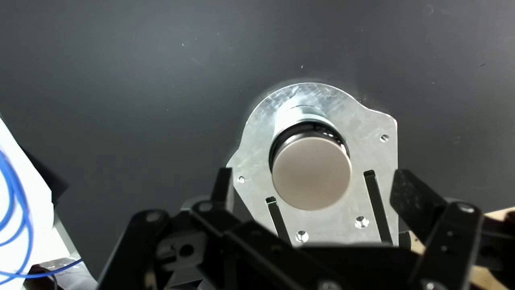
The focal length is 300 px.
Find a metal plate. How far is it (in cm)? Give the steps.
Location: (362, 124)
Opposite edges: (227, 164), (397, 163)
Apparent span = √((397 − 227)² + (164 − 163)²) = 170 px
Actual span ≈ 18.4 cm
Distance from the camera = focal length × actual span / apparent span = 300 × 18.4 / 170 = 32.5 cm
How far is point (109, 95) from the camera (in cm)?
34.6
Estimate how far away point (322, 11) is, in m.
0.298
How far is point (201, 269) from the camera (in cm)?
11.4
